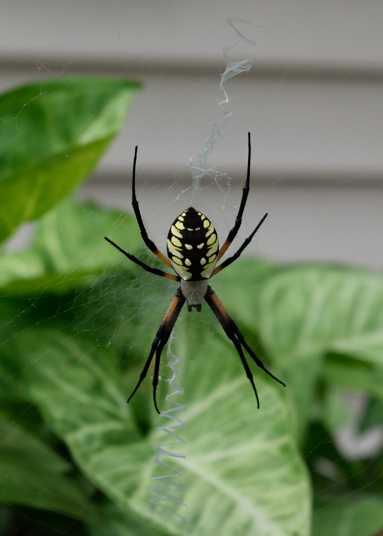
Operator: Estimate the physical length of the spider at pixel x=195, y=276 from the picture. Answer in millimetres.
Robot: 68
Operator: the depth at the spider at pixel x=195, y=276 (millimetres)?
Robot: 176
